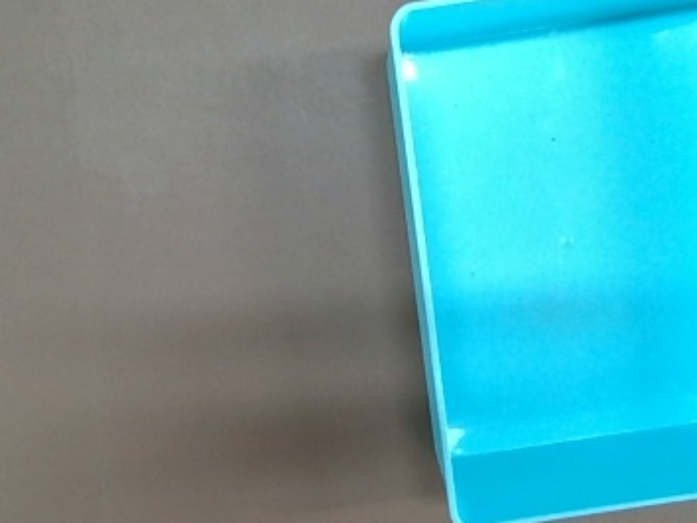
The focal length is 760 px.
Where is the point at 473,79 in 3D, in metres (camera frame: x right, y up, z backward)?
(0.085, 0.125, -0.545)

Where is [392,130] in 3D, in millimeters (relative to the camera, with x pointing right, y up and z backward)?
(30, 91, -547)

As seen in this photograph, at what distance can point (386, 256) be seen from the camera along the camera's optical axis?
55.5 cm

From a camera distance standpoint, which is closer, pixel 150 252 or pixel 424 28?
pixel 424 28

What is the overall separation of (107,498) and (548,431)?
1.109 feet

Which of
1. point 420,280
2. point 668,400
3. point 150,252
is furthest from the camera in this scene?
point 668,400

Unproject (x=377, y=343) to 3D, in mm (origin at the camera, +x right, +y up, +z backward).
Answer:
(20, -60, -561)

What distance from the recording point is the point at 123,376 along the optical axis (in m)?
0.551

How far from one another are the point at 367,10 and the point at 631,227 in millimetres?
241

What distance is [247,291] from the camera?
0.551 meters

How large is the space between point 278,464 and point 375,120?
0.862 feet

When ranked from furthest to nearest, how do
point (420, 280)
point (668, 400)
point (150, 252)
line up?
point (668, 400) → point (150, 252) → point (420, 280)

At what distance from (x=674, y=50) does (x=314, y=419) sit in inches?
14.28

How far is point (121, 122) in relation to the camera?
1.749 feet

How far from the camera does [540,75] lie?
21.56 inches

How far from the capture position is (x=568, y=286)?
0.565 meters

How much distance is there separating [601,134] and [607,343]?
0.150 m

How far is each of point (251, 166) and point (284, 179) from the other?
0.026m

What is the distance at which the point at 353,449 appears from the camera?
569 mm

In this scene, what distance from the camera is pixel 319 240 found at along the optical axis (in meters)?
0.551

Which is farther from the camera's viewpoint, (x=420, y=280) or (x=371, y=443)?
(x=371, y=443)

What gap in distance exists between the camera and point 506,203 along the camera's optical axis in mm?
556
